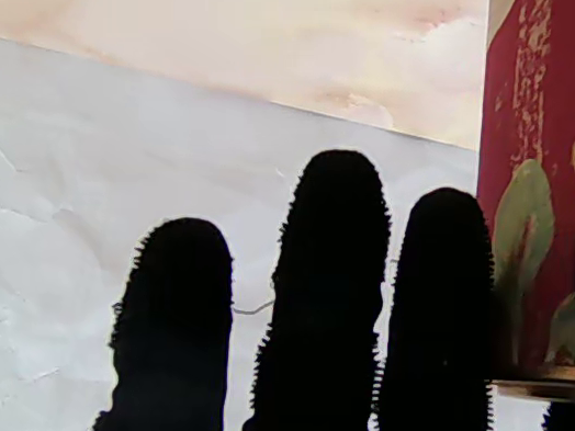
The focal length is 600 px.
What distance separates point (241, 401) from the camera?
It's 35.5 cm away.
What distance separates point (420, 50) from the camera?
It's 29.3 cm away.
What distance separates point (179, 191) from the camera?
It's 39.0 cm away.
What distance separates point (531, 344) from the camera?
It's 9.6 cm away.
